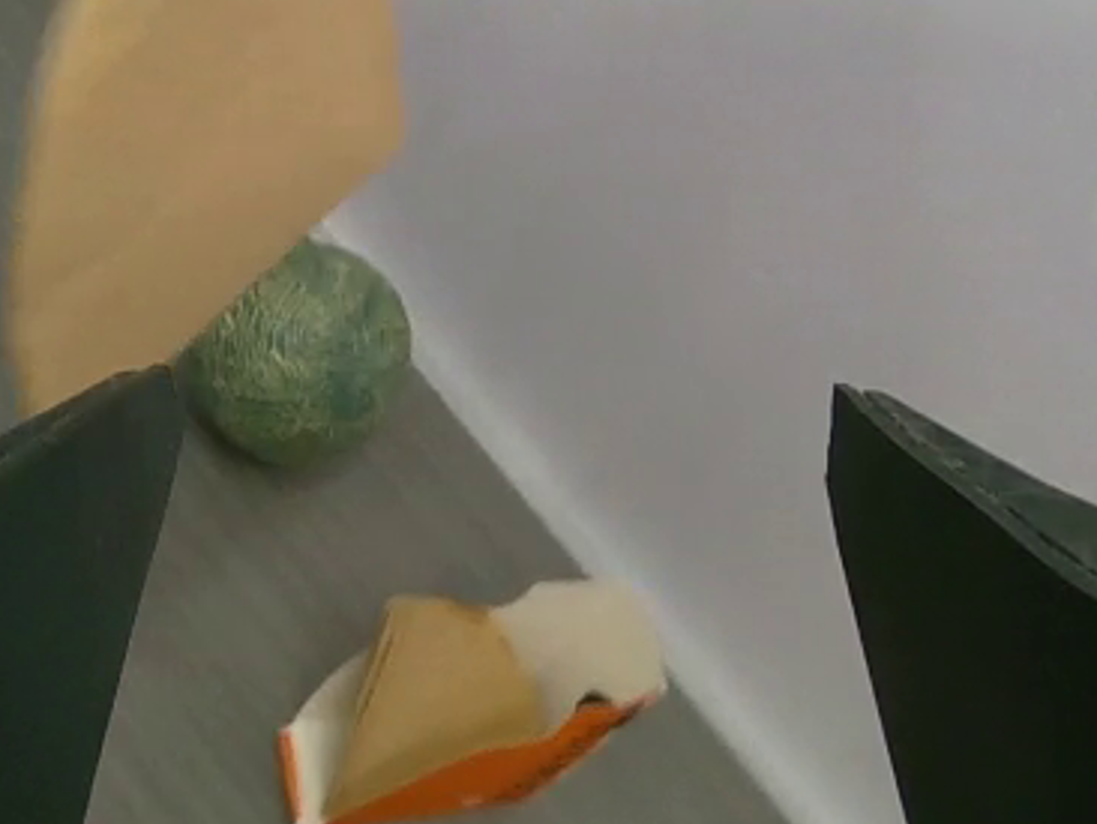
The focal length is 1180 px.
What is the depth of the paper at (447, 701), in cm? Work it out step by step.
True size ~ 18.0 cm
Edges: (288, 726), (661, 669)
Apparent size = sqrt((661 - 288)**2 + (726 - 669)**2) = 377 px
Distance = focal length * true size / apparent size = 1180 * 18.0 / 377 = 56.3 cm
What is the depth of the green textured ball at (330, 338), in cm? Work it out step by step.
True size ~ 12.0 cm
Edges: (229, 439), (386, 283)
Apparent size = sqrt((386 - 229)**2 + (439 - 283)**2) = 221 px
Distance = focal length * true size / apparent size = 1180 * 12.0 / 221 = 64.1 cm
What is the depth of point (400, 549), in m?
0.669
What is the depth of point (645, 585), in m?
0.764
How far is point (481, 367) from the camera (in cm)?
80.3
